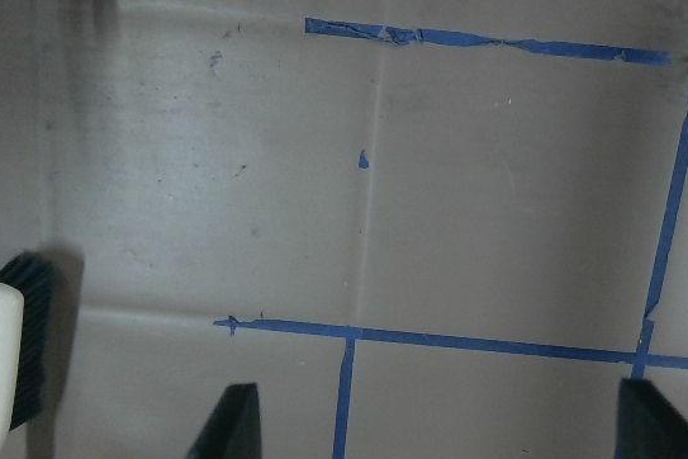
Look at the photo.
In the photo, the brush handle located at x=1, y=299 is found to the left of the gripper.
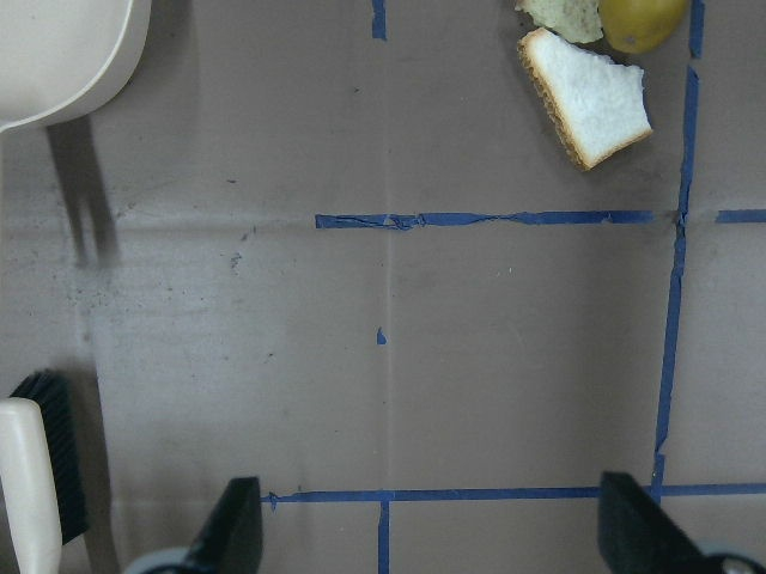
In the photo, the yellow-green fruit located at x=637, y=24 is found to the right of the gripper.
